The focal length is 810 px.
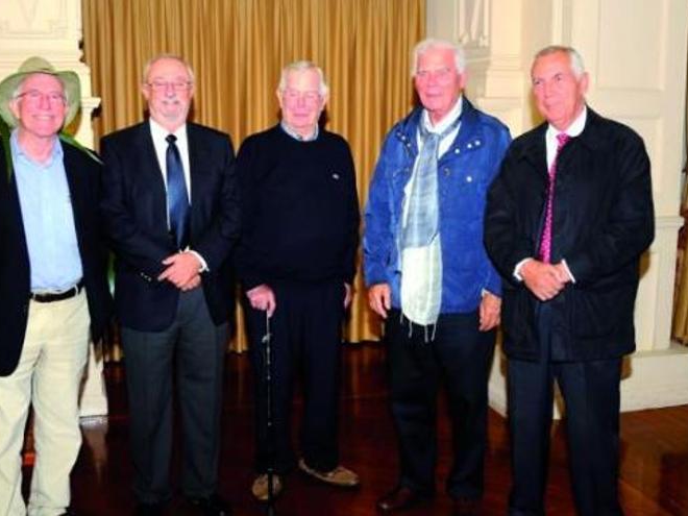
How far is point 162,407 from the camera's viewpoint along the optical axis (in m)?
2.70

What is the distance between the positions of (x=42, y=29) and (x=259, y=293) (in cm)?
158

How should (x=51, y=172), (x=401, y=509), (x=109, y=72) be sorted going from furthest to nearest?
(x=109, y=72) > (x=401, y=509) > (x=51, y=172)

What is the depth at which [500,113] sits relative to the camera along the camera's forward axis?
3.97 metres

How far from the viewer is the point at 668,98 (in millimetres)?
3870

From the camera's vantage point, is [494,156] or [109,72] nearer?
[494,156]

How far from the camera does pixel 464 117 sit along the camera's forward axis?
2.64 metres

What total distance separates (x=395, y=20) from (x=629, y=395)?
2.64 m

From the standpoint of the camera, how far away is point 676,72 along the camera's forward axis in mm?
3871

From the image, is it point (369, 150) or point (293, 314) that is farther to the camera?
point (369, 150)

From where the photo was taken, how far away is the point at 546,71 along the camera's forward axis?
2.40 m

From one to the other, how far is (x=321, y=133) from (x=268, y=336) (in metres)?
0.76

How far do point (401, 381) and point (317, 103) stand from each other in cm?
101

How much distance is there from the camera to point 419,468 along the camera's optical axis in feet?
9.46

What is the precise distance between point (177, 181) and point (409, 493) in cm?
138

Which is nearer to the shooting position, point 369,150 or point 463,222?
point 463,222

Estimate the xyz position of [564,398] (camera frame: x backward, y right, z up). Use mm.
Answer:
(-2553, 691, -442)

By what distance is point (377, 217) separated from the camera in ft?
9.19

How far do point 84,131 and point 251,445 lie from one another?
1.56 metres

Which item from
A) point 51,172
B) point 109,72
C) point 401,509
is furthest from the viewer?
point 109,72

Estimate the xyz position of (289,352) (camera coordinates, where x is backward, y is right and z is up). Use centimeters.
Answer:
(-294, -20, -35)

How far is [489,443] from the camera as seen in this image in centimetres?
359

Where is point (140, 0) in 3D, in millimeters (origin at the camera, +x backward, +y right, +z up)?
(-4605, -1174, 1483)
